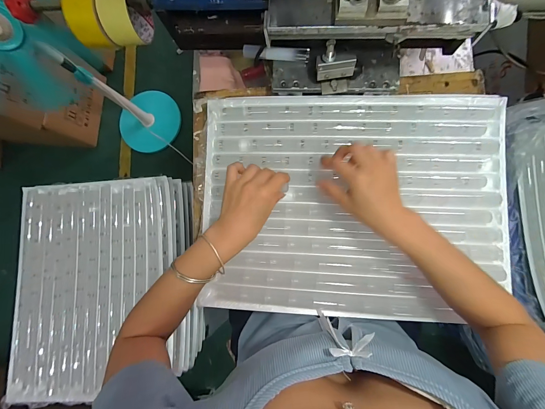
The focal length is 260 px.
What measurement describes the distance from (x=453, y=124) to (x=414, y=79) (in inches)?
4.28

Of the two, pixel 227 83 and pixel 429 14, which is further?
pixel 227 83

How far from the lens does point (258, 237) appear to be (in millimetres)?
415

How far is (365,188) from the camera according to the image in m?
0.318

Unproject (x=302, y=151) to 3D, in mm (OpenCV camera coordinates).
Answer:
(48, -83, 417)

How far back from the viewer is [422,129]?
1.322 ft

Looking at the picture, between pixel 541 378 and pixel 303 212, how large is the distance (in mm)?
296

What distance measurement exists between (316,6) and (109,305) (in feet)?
2.145

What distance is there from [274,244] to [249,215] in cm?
10.5

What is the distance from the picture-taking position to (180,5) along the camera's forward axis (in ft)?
1.184

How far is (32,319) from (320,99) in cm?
74.3

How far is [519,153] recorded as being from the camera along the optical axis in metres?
0.584

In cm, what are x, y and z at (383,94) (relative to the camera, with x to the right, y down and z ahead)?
(18.1, -17.8, 42.7)

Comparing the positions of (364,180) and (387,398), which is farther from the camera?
(364,180)

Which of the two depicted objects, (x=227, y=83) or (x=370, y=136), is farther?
(x=227, y=83)

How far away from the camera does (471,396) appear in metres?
0.193

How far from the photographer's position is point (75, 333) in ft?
1.834

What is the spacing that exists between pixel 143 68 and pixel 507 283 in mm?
1416

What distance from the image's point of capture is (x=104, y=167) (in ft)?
3.854

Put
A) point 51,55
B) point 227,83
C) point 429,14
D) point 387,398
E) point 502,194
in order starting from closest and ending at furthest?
point 387,398 → point 429,14 → point 502,194 → point 227,83 → point 51,55

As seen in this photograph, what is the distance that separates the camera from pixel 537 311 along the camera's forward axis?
59.0 centimetres

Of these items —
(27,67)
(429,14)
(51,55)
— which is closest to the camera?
(429,14)

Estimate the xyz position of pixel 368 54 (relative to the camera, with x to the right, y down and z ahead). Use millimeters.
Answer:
(153, -239, 416)
